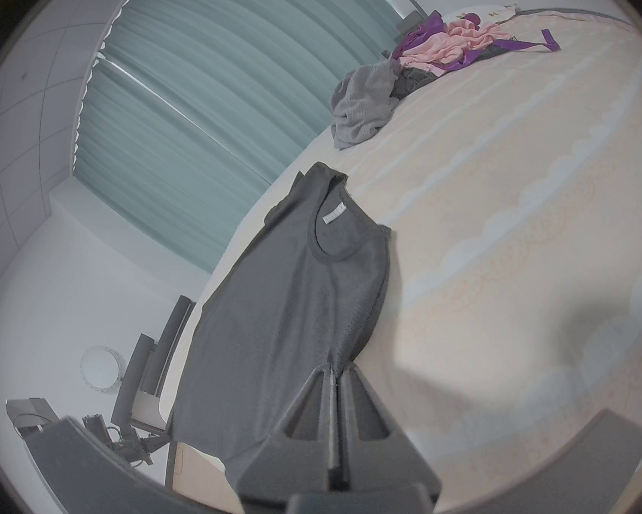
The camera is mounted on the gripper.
the surface at [164, 277] camera distance = 199cm
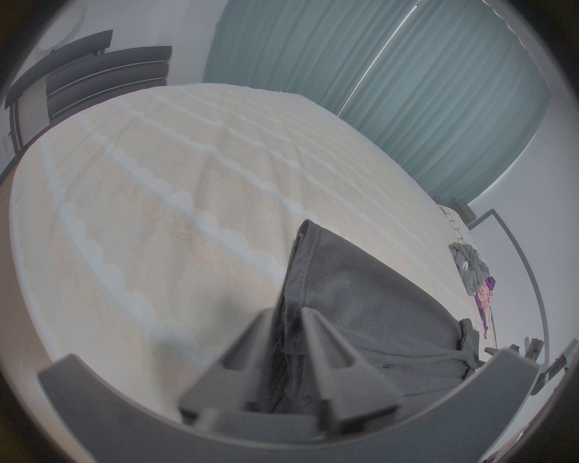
the surface at [325, 203] camera distance = 20cm
